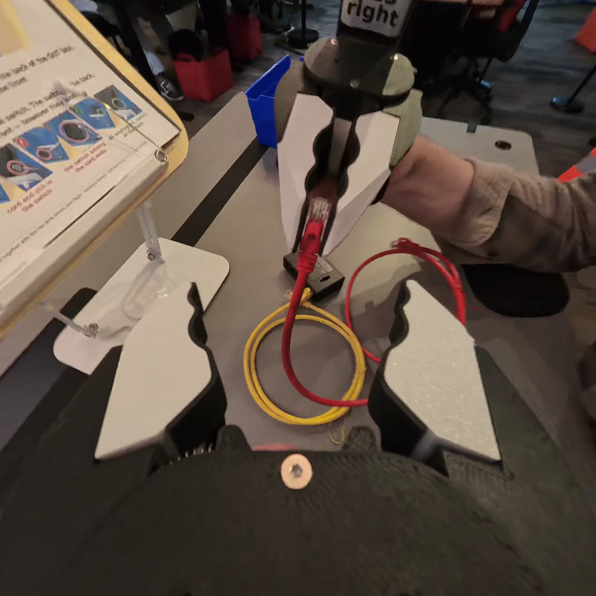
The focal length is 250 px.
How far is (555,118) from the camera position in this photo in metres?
2.044

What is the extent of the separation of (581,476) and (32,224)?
0.562 metres

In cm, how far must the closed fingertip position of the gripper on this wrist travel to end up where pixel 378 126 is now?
10.4

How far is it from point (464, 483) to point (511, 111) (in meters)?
3.144

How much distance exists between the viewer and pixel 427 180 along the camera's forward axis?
0.865 ft

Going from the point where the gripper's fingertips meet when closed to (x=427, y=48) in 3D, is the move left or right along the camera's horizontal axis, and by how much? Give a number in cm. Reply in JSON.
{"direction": "right", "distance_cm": 74.2}

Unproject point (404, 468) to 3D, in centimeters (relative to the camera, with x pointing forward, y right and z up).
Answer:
(4.9, 2.1, -3.4)

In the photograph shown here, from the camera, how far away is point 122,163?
9.50 inches

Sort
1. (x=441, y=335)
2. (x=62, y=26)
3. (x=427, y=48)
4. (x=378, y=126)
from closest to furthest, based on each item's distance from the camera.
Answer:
(x=441, y=335) < (x=378, y=126) < (x=62, y=26) < (x=427, y=48)

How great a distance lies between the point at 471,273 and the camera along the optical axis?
1.242ft

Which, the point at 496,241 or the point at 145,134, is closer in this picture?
the point at 145,134

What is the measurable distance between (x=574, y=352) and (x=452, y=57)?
2.509 m

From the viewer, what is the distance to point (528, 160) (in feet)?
1.752

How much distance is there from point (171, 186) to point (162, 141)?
270 mm

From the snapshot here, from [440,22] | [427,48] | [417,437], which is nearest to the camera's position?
[417,437]

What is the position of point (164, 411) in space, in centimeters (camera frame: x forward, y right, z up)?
(6.4, -3.4, -2.9)

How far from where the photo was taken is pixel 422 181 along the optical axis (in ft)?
0.862

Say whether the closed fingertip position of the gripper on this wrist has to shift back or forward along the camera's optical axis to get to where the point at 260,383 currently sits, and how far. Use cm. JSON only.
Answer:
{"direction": "forward", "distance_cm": 17.0}

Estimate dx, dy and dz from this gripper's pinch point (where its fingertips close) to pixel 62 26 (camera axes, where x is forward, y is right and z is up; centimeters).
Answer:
(8.8, -21.8, 24.0)

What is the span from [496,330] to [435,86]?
2.819 m

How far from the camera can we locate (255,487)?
47mm

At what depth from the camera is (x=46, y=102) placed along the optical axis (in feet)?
0.708

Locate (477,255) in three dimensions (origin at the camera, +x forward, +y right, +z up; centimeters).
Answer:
(35.4, 25.4, 6.0)

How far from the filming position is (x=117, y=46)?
237.9 cm

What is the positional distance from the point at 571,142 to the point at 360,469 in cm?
298.3

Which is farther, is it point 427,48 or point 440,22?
point 427,48

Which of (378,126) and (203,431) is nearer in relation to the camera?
(203,431)
